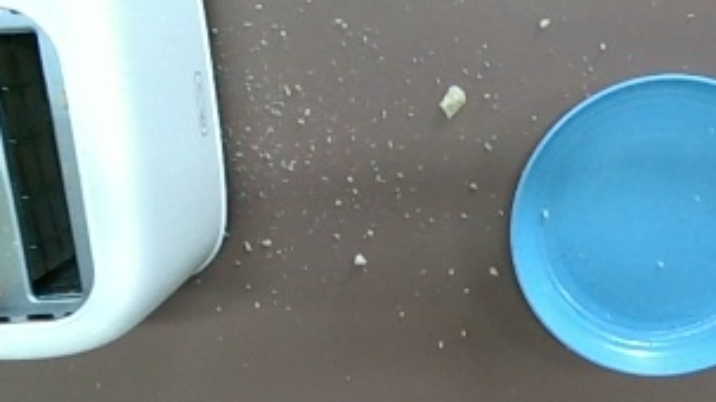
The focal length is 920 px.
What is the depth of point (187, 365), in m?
0.622
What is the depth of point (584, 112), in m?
0.569
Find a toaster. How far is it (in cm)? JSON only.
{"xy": [57, 8], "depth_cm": 41.1}
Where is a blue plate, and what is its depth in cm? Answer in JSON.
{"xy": [667, 211], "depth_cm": 59.6}
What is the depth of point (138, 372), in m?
0.623
